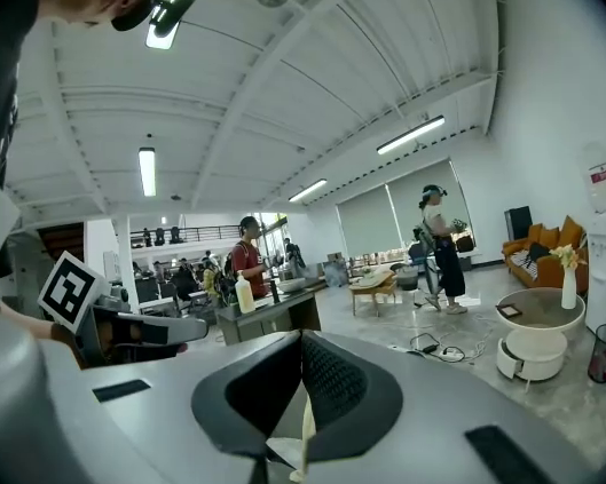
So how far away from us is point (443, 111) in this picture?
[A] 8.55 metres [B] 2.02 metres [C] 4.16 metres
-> B
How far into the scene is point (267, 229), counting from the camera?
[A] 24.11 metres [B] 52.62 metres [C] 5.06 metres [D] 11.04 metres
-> C
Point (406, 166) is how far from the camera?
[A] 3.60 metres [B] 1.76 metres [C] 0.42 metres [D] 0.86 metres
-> A
